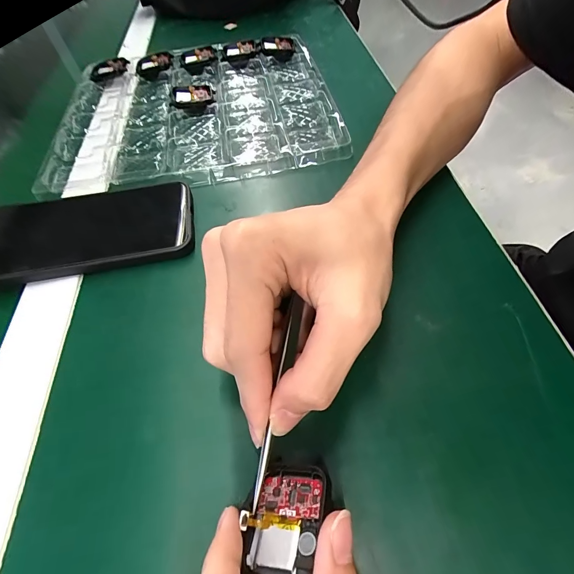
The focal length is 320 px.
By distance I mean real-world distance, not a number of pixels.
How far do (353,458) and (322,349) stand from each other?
2.64 inches

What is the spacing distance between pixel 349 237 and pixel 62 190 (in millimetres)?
267

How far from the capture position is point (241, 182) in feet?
0.93

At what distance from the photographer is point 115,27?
657mm

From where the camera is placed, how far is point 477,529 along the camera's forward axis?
0.465ft

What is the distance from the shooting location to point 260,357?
0.14 metres

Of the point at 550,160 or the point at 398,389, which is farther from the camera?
the point at 550,160

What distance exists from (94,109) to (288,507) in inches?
17.19

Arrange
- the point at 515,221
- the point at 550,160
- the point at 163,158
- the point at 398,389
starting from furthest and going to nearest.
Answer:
the point at 550,160 > the point at 515,221 > the point at 163,158 > the point at 398,389

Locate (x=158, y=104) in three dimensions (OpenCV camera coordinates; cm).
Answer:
(-14.7, -20.9, 36.6)

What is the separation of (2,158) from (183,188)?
0.76 m

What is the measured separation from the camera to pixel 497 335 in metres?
0.19

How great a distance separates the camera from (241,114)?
1.122ft

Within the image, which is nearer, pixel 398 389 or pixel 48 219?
pixel 398 389

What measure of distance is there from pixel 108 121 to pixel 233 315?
31.7cm

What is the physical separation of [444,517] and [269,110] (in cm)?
36.7

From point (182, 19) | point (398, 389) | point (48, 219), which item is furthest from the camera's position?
point (182, 19)

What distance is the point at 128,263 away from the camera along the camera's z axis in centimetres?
22.9

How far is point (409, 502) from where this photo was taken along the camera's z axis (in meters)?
0.15

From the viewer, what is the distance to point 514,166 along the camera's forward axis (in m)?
1.47

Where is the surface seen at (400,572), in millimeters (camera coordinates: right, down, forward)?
(48, 119, 134)

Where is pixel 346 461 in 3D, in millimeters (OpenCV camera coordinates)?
(30, 87, 160)

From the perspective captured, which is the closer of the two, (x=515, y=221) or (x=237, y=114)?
(x=237, y=114)
